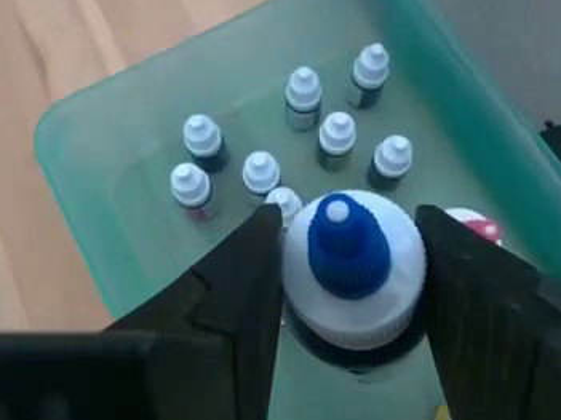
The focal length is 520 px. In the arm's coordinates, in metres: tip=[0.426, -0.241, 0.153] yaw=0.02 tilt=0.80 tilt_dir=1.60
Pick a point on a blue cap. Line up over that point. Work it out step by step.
Blue cap: pixel (341, 245)
Going straight down, the gripper lands at: (341, 244)
Offset right in the picture ≈ -0.002 m
Offset up in the picture ≈ -0.008 m
Picture right, in the arm's axes = (cos(yaw), sin(yaw)) = (cos(0.02), sin(0.02)) = (1.000, 0.020)
Picture up, in the arm's axes = (-sin(yaw), cos(yaw)) = (-0.020, 1.000)
Move = offset right × picture right + offset up × picture up = -0.002 × (1.000, 0.020) + (-0.008) × (-0.020, 1.000) = (-0.002, -0.008) m
Goal = tip + move = (0.426, -0.241) + (-0.002, -0.008) = (0.424, -0.249) m
Length of the move = √((-0.002)² + (-0.008)²) = 0.008 m
Lined up already (within 0.02 m)? 0.008 < 0.02, so yes
